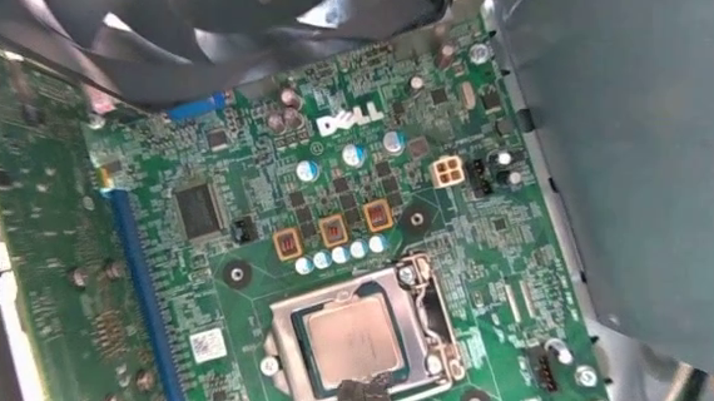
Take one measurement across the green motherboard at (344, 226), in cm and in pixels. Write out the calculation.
Physical size ≈ 18.1 cm
Edge pixels: (14, 269), (544, 201)
Size in pixels = sqrt((544 - 14)^2 + (269 - 201)^2) = 534 px
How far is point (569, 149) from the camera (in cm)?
18.3
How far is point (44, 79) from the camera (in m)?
0.174
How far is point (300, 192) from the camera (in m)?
0.200
